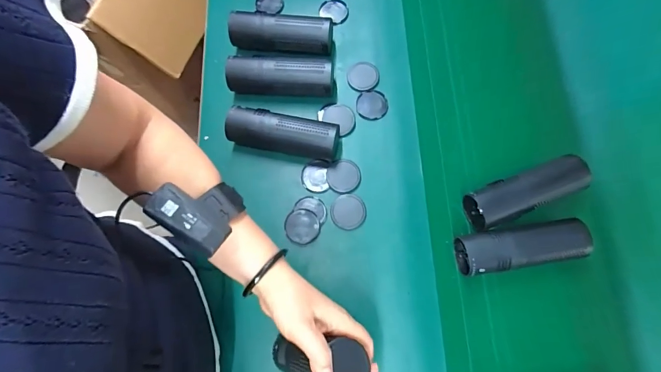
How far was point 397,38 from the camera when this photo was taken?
0.589 meters

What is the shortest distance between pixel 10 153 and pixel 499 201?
19.65 inches

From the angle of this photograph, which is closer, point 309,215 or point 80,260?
point 80,260

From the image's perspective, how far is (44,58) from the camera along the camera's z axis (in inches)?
8.00

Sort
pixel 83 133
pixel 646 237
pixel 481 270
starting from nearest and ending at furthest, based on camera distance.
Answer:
pixel 83 133 < pixel 481 270 < pixel 646 237

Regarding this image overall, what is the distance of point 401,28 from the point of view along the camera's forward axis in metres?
0.593

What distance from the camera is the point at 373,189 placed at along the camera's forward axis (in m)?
0.538

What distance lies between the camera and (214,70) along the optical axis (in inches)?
31.25

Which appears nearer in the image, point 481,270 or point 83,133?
point 83,133

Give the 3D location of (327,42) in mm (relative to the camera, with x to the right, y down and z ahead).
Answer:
(-5, -231, 577)

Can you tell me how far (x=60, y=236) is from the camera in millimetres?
173

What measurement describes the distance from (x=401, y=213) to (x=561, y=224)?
0.210 metres

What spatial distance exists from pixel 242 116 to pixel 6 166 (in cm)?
37.3

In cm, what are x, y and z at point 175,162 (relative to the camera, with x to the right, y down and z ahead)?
(-14.5, -2.2, 33.3)

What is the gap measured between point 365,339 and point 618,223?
866 mm

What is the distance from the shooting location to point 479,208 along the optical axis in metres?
0.493

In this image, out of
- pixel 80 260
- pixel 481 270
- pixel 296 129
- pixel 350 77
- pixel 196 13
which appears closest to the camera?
pixel 80 260

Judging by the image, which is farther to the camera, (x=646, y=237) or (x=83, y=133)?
(x=646, y=237)

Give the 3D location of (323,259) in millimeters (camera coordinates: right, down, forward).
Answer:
(-10, 108, 521)

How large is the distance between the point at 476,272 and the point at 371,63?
0.364 m

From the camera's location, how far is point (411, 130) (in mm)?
554

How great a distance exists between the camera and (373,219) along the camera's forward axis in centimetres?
52.0

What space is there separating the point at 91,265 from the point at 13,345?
45mm
